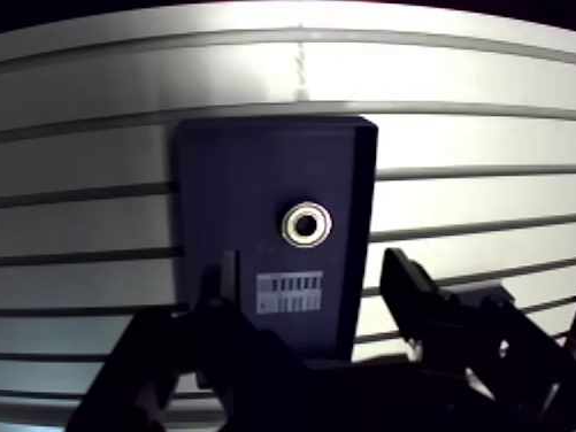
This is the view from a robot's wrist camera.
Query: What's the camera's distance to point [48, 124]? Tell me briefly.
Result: The camera is separated from point [48, 124] by 26.6 cm.
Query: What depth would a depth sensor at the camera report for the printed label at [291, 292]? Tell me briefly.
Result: The depth at the printed label at [291, 292] is 33.5 cm.
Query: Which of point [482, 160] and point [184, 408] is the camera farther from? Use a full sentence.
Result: Of point [482, 160] and point [184, 408], the one with the larger depth is point [184, 408].
